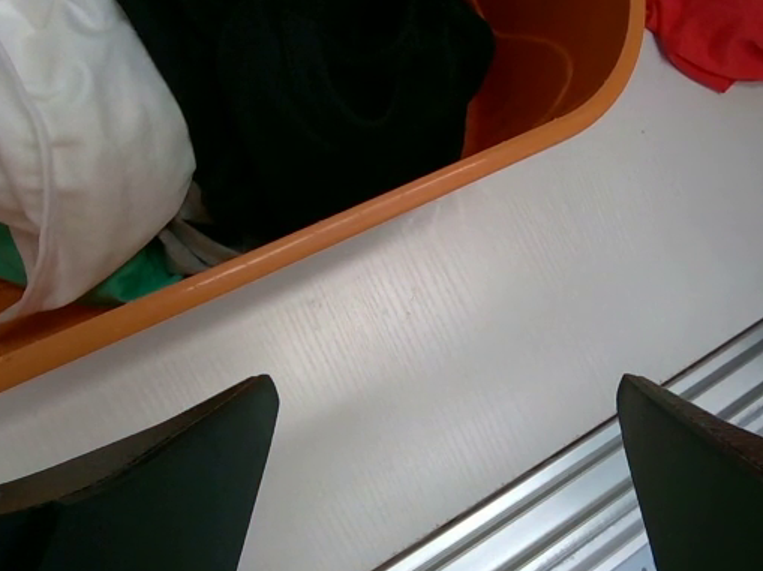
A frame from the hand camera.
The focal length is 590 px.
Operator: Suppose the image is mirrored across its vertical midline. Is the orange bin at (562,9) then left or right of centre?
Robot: left
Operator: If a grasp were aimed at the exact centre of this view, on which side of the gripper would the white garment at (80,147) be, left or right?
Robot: left
